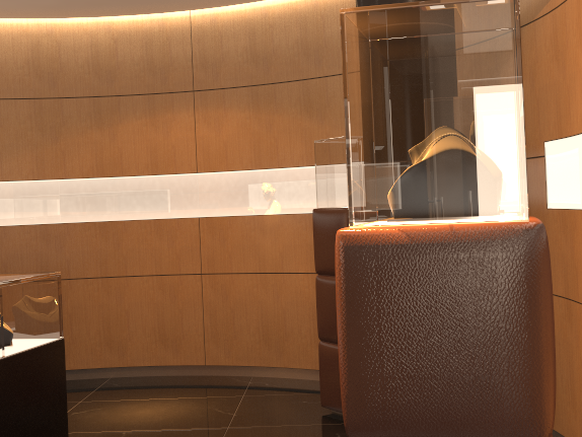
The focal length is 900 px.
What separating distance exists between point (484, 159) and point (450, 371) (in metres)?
0.47

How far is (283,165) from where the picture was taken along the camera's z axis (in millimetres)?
7845

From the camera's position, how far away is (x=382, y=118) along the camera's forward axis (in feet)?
6.65

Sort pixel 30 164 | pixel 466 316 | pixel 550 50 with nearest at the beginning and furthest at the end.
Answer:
pixel 466 316, pixel 550 50, pixel 30 164

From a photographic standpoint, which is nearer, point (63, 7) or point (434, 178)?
point (434, 178)

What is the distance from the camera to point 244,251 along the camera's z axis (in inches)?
317

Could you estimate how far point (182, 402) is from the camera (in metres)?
7.22

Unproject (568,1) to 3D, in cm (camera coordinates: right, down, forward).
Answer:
(151, -118, 485)

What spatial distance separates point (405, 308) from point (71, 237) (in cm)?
669

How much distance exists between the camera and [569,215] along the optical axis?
5036mm

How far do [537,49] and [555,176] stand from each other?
80cm

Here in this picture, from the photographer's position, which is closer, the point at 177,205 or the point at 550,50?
the point at 550,50

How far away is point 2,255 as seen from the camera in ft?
26.8

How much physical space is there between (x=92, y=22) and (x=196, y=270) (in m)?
2.47

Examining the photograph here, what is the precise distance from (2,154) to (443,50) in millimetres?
6840

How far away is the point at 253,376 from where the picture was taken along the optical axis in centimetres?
812

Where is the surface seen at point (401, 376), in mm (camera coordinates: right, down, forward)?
(243, 349, 1992)

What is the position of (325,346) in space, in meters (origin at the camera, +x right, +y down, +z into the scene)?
(0.26, 0.93, 6.57)

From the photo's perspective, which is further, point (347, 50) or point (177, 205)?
point (177, 205)

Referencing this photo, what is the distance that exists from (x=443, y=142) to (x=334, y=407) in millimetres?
4767

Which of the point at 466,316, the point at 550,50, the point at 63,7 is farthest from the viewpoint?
the point at 63,7

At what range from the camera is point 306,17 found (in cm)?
765

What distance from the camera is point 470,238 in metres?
1.95
